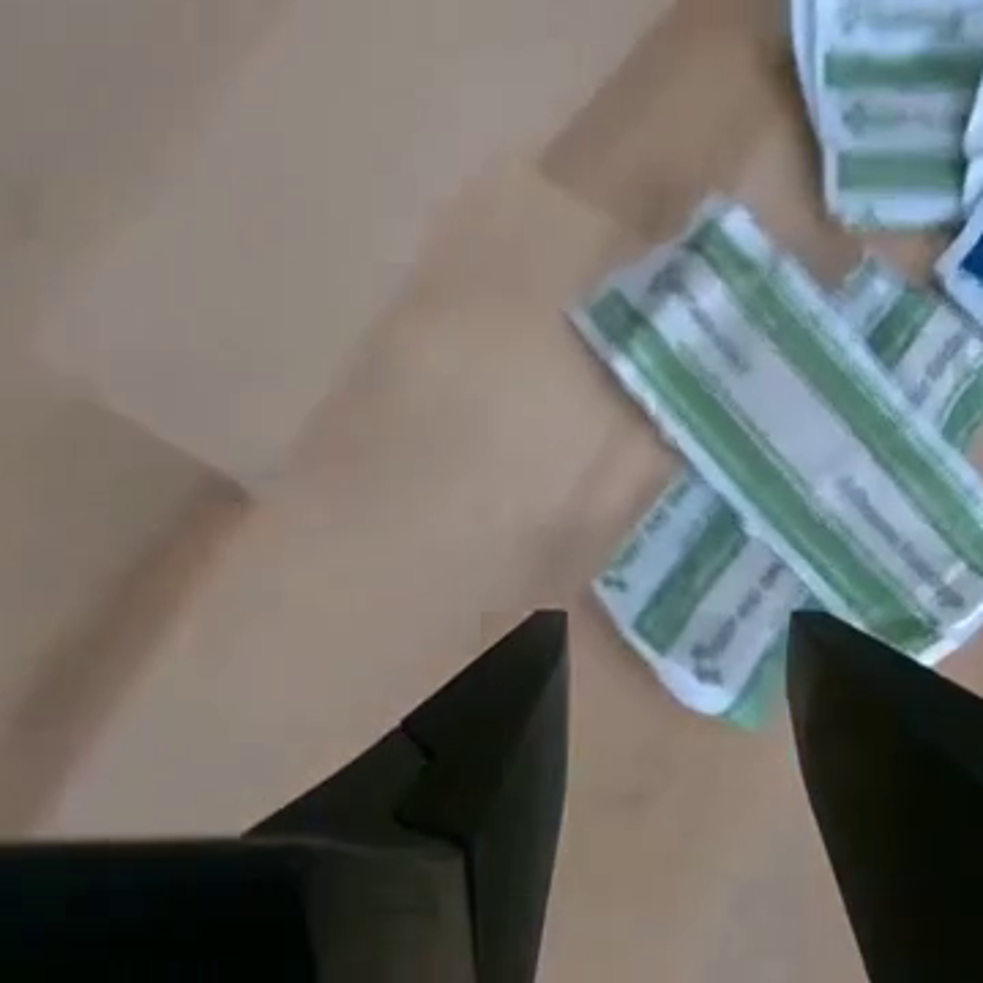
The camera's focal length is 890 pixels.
| lateral and vertical gripper move to the green-striped packet at (842, 514) | 0.030 m right / 0.000 m up |
| end effector approach offset of the green-striped packet at (842, 514) | 0.042 m |
